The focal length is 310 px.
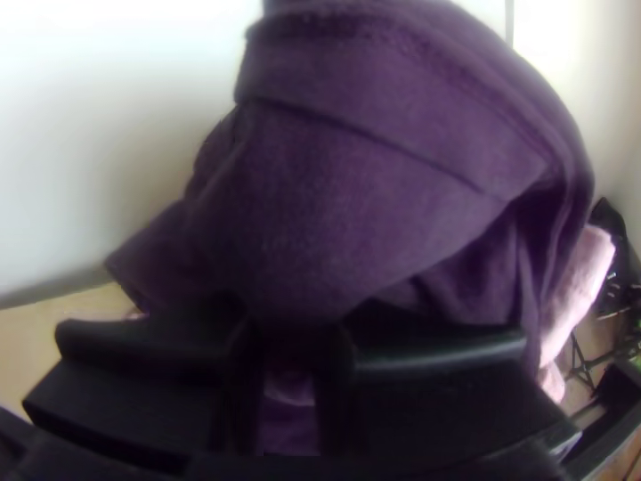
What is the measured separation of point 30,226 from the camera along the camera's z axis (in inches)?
15.80

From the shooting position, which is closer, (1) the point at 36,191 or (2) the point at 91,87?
(2) the point at 91,87

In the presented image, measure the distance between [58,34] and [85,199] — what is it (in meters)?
0.289

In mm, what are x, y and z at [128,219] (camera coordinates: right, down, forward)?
(-338, -29, 466)

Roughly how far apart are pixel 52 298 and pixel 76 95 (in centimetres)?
38.4

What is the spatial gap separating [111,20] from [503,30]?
0.550 metres

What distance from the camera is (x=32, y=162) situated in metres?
0.309

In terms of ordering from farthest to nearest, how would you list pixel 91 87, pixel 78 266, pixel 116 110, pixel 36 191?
pixel 78 266 > pixel 36 191 > pixel 116 110 > pixel 91 87

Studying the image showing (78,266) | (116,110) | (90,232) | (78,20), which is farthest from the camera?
(78,266)

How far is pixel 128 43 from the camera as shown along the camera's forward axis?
0.246 metres

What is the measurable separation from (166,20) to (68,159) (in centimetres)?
26.6

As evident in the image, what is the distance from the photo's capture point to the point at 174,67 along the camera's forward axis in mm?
292

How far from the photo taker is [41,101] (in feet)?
0.813

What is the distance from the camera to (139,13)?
8.77 inches

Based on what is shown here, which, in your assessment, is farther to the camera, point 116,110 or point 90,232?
point 90,232

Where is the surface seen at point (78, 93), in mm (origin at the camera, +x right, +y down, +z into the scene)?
(-310, -181, 268)

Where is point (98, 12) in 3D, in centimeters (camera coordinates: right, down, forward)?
(-24.6, -24.9, 19.9)

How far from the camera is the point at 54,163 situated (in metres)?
0.330

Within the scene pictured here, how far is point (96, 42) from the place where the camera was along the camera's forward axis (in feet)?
0.745

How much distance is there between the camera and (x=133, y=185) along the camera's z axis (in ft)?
1.359

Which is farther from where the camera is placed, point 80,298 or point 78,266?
point 78,266

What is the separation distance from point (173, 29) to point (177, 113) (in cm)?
11.6

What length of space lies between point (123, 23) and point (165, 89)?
0.347ft
